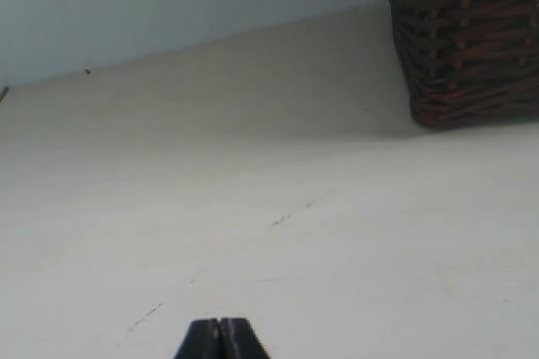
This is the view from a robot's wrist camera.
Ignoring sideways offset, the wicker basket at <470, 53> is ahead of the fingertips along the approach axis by 26.8 centimeters.
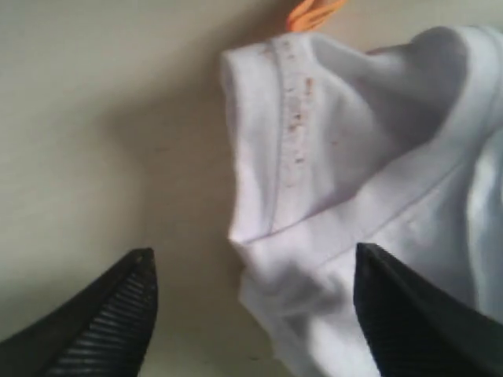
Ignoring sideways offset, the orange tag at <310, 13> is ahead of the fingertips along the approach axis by 7.2 centimeters.
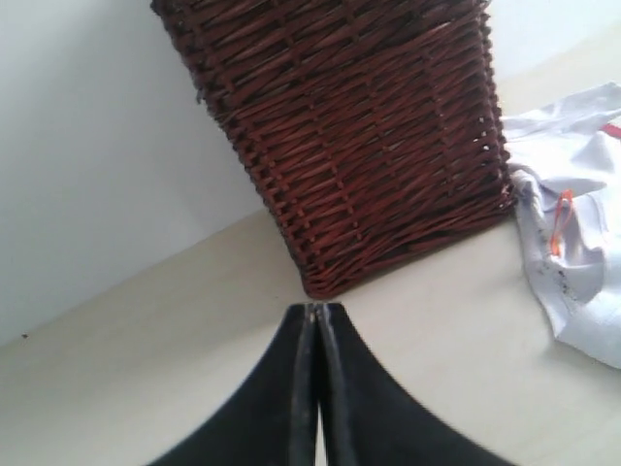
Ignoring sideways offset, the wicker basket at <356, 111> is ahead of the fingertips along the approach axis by 28.7 centimeters.
